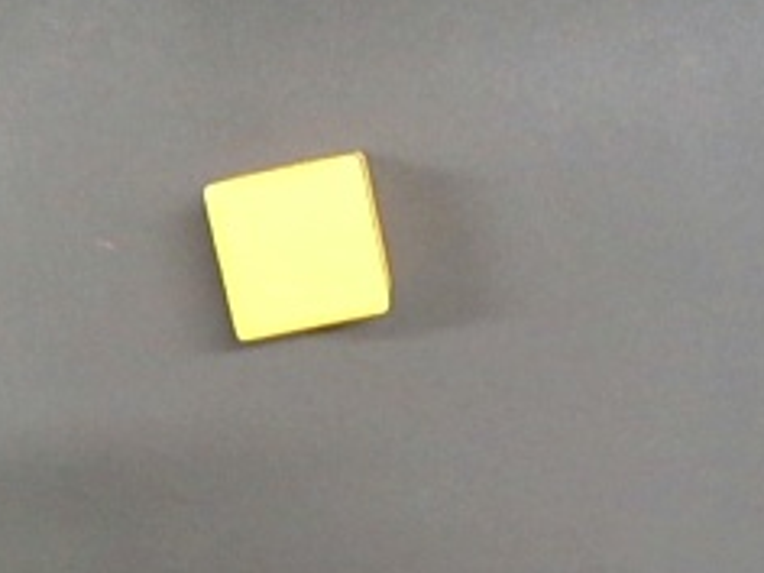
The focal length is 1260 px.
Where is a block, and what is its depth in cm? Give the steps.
Location: (292, 228)
Edges: (283, 166), (315, 328)
Apparent size = sqrt((315 - 283)^2 + (328 - 166)^2) = 165 px
Physical size ≈ 5.1 cm
Depth = focal length * physical size / apparent size = 1260 * 5.1 / 165 = 38.9 cm
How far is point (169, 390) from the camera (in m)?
0.450
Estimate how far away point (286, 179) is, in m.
0.383
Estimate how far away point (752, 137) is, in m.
0.420
